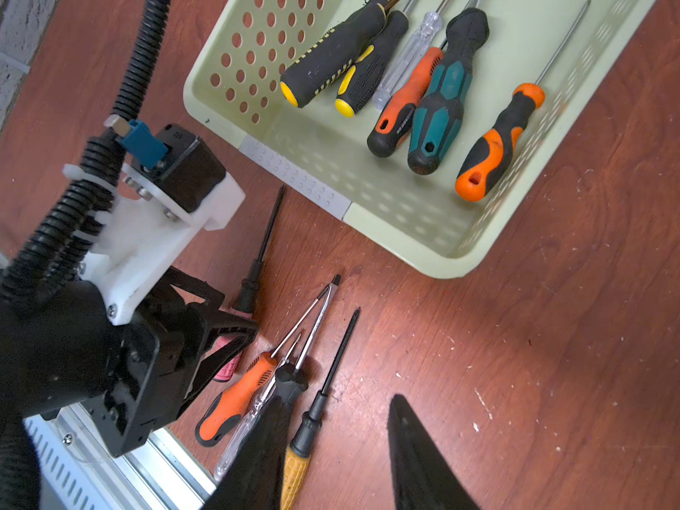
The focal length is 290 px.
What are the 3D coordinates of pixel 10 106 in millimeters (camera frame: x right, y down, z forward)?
(-459, -193, 401)

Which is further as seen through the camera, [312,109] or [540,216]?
[312,109]

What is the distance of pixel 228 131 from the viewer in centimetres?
17.4

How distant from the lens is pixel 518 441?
0.184 m

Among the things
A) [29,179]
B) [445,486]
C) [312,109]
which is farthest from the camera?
[29,179]

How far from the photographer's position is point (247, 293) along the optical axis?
9.52 inches

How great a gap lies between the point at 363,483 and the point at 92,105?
1.561 feet

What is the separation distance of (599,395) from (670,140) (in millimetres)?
153

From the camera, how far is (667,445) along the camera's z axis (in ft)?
0.533

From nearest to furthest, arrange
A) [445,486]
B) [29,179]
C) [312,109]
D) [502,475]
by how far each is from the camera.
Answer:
1. [445,486]
2. [502,475]
3. [312,109]
4. [29,179]

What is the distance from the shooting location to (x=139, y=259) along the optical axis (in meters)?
0.146

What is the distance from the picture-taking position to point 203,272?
27.1 cm

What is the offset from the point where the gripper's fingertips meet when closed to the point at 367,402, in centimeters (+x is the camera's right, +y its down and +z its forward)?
(1.9, 5.3, 11.9)

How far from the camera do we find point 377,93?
228 mm

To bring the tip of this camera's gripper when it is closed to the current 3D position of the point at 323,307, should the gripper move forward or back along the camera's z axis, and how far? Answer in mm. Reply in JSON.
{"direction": "forward", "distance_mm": 124}

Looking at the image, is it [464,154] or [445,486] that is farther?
[464,154]

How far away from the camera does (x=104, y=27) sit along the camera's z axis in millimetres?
358

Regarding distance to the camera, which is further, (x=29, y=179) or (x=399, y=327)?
(x=29, y=179)

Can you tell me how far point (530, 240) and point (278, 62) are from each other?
9.40 inches

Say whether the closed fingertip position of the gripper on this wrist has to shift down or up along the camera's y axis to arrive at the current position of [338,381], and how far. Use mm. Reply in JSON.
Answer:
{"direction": "down", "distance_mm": 42}

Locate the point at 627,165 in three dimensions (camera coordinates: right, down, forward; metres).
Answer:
(0.184, -0.053, 0.180)

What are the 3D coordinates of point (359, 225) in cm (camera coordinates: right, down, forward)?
(1.0, -1.4, 14.2)

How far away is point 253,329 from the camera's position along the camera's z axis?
0.223 m

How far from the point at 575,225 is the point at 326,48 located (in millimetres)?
208

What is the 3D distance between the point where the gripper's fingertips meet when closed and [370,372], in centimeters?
12.7

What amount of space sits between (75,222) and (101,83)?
0.345m

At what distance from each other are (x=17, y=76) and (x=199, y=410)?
55.5 centimetres
